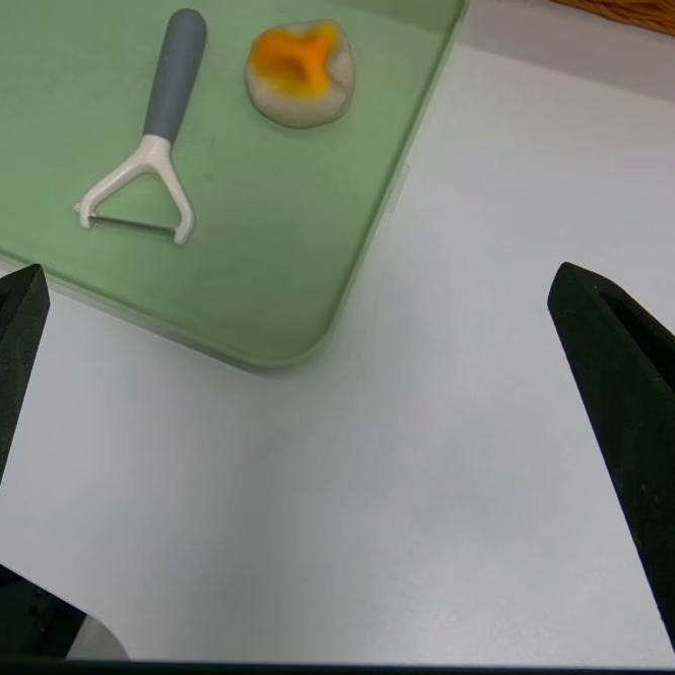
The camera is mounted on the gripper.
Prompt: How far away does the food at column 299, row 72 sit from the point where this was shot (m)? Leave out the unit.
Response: 0.342

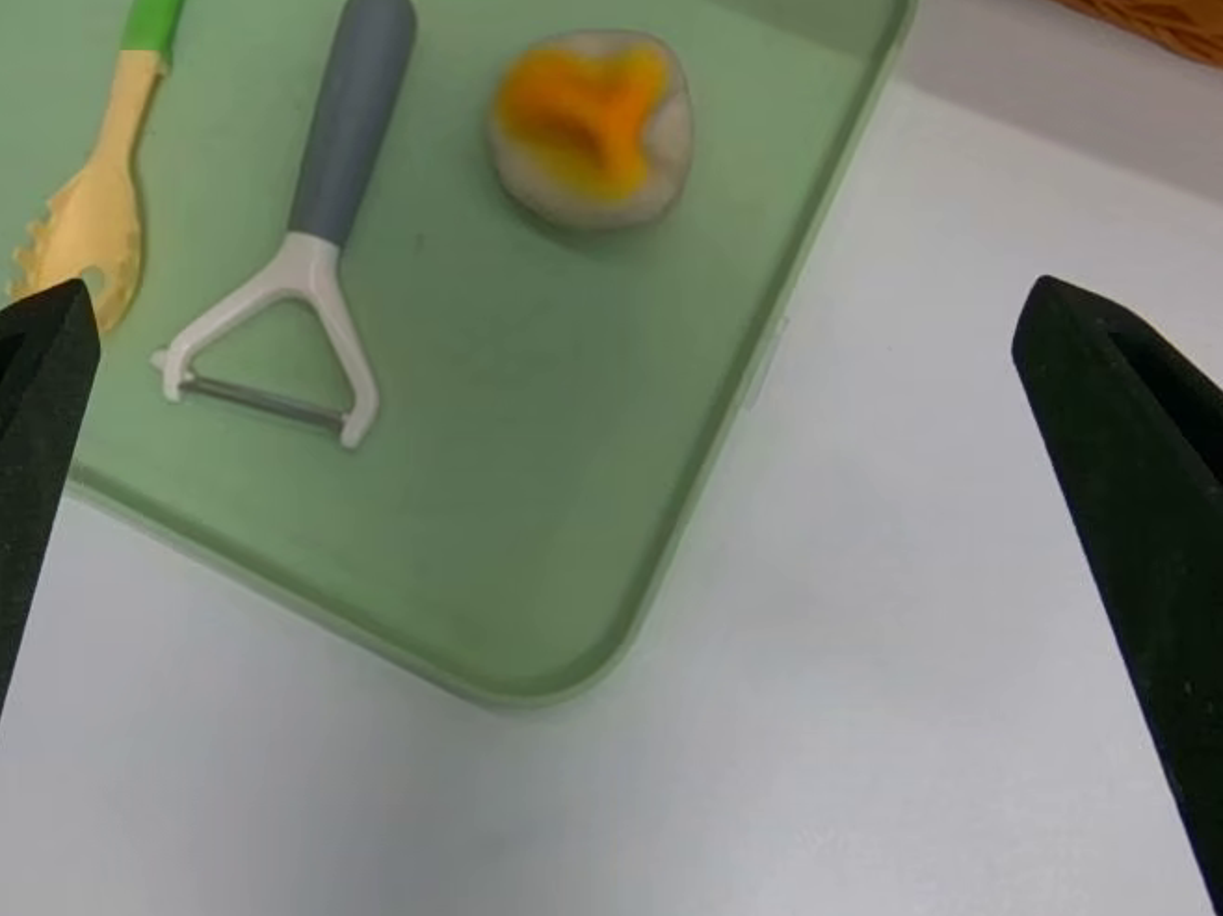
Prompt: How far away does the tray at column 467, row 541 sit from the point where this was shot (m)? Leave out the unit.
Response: 0.349

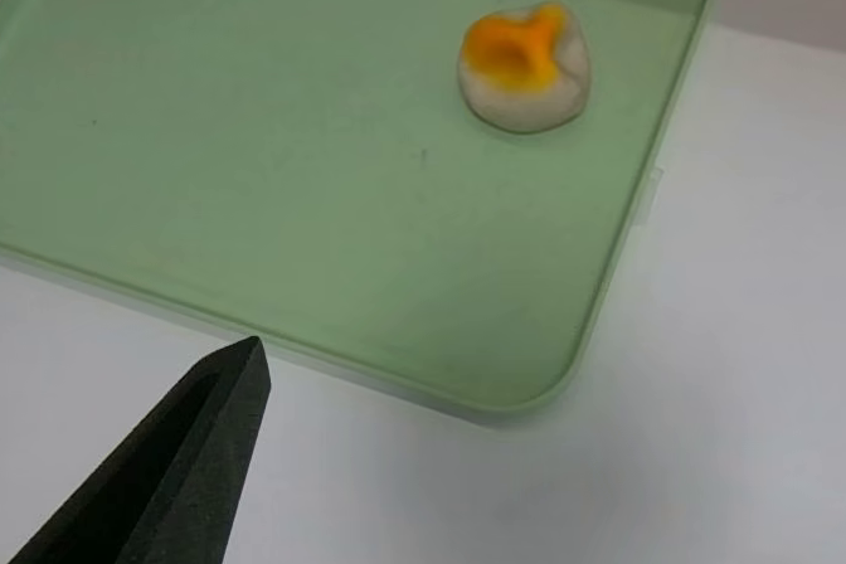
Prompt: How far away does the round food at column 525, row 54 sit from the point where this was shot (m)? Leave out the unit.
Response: 0.351

